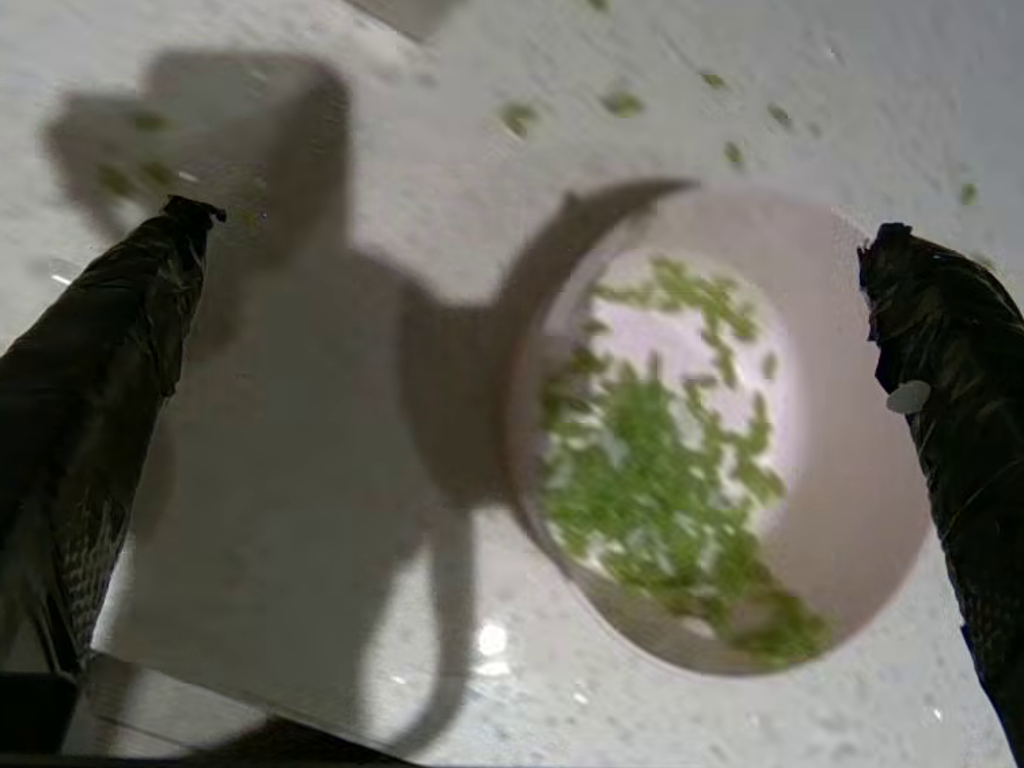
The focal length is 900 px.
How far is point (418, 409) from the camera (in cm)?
23.9
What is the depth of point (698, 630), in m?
0.22
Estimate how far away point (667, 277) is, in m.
0.26
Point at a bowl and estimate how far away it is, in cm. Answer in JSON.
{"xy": [715, 454], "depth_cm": 26.0}
